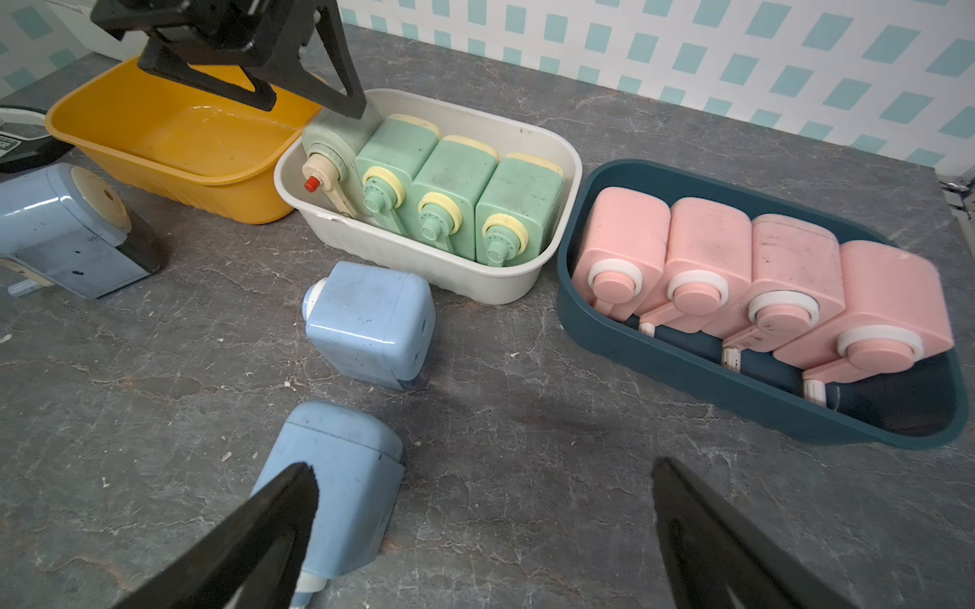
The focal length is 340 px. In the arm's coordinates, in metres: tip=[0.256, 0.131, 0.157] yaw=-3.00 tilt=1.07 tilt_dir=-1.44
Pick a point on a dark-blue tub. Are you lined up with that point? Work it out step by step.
Dark-blue tub: pixel (878, 411)
Going straight down, the gripper lands at: (477, 521)
Gap right in the picture: about 0.278 m
Gap up in the picture: about 0.062 m
Picture right, in the arm's axes = (cos(yaw), sin(yaw)) = (cos(-3.00), sin(-3.00)) = (-0.990, -0.141)
Picture up, in the arm's axes = (-sin(yaw), cos(yaw)) = (0.141, -0.990)
Move = gap right * picture right + gap up * picture up = 0.278 * (-0.990, -0.141) + 0.062 * (0.141, -0.990) = (-0.266, -0.101) m
Goal = tip + move = (0.256, 0.131) + (-0.266, -0.101) = (-0.010, 0.030) m
Length of the move = sqrt((-0.266)^2 + (-0.101)^2) = 0.285 m
Lined up (within 0.02 m)? 0.285 >= 0.02, so no
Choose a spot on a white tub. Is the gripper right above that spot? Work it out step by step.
White tub: pixel (495, 286)
Going straight down, the gripper lands at: (477, 521)
Gap right in the picture: about 0.012 m
Gap up in the picture: about 0.138 m
Picture right, in the arm's axes = (cos(yaw), sin(yaw)) = (cos(-3.00), sin(-3.00)) = (-0.990, -0.141)
Picture up, in the arm's axes = (-sin(yaw), cos(yaw)) = (0.141, -0.990)
Move = gap right * picture right + gap up * picture up = 0.012 * (-0.990, -0.141) + 0.138 * (0.141, -0.990) = (0.008, -0.138) m
Goal = tip + move = (0.256, 0.131) + (0.008, -0.138) = (0.264, -0.007) m
Length of the move = sqrt(0.008^2 + (-0.138)^2) = 0.138 m
Lined up (within 0.02 m)? 0.138 >= 0.02, so no
